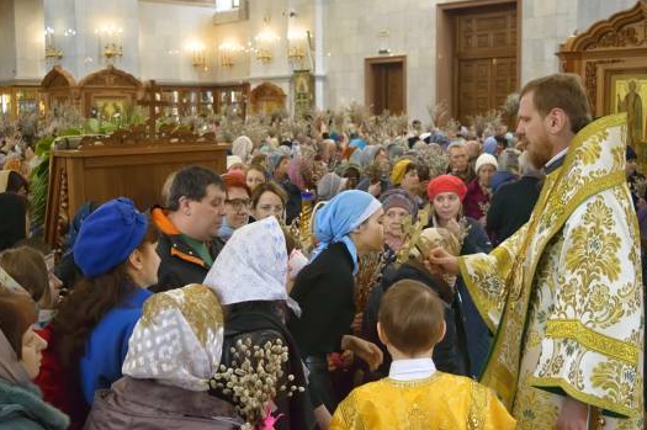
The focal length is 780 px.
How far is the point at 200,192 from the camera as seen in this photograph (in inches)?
166

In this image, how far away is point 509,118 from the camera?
18.5 meters

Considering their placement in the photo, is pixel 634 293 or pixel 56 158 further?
pixel 56 158

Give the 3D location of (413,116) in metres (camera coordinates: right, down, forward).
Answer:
(2.62, -2.87, 22.64)

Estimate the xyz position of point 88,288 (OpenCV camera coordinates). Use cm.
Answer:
(-93, 29, 309)

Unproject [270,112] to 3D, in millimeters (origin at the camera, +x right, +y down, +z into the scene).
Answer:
(-1541, -2976, 22700)

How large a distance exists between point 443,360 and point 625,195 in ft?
4.64

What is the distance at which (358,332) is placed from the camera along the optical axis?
4.28 metres

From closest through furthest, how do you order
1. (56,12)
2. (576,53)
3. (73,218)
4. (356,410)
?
(356,410) → (73,218) → (576,53) → (56,12)

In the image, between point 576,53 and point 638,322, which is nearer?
point 638,322

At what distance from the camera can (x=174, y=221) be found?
427cm

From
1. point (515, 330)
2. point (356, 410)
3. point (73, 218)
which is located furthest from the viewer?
point (73, 218)

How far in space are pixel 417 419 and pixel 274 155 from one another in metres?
7.32

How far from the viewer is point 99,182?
589cm

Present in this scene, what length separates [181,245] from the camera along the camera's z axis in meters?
4.16

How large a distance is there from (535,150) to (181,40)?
88.5 feet

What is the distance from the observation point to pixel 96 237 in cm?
320

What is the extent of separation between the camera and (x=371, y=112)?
2310cm

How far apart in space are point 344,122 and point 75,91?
8406 mm

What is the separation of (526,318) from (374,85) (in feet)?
68.8

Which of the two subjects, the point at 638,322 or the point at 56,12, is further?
the point at 56,12

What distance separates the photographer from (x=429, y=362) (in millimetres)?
2769

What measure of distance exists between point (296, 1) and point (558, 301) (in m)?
23.0
